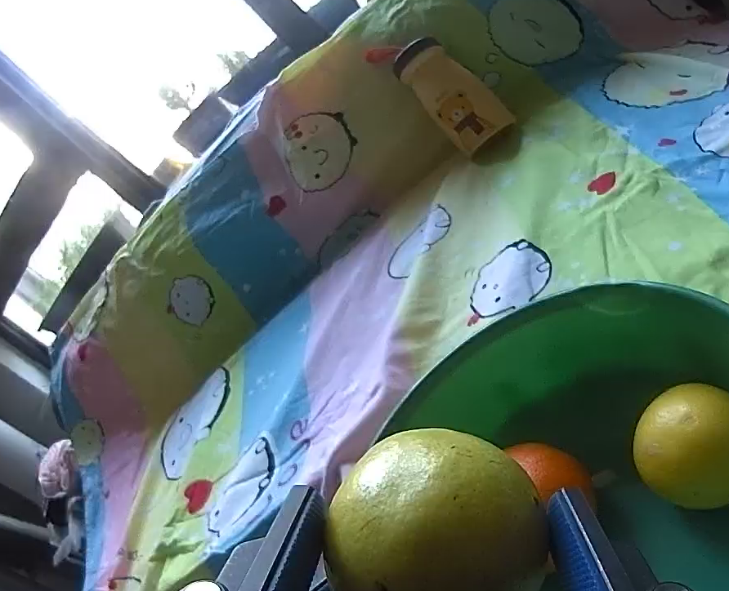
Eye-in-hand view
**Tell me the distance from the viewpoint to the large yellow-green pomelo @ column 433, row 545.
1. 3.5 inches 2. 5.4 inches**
1.

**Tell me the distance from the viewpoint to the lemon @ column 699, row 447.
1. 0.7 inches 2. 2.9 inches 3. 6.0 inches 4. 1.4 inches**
3.

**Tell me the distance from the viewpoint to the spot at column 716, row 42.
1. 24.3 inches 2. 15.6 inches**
2.

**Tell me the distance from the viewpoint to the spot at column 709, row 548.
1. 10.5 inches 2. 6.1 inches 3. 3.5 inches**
2.

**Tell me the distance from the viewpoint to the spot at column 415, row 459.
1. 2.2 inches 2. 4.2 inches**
2.

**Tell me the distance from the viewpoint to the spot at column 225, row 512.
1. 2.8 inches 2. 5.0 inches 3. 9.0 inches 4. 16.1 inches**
4.

